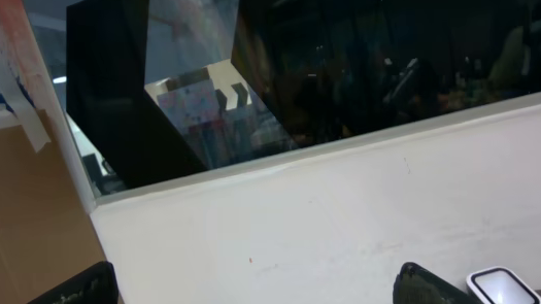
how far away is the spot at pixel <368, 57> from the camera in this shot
~26.8 in
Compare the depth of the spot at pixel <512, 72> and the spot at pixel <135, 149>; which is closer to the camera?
The spot at pixel <512, 72>
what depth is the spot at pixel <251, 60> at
~27.8 in
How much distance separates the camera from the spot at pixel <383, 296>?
~28.6 in
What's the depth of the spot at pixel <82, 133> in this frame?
~30.9 in
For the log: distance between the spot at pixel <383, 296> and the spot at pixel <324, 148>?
~13.6 in
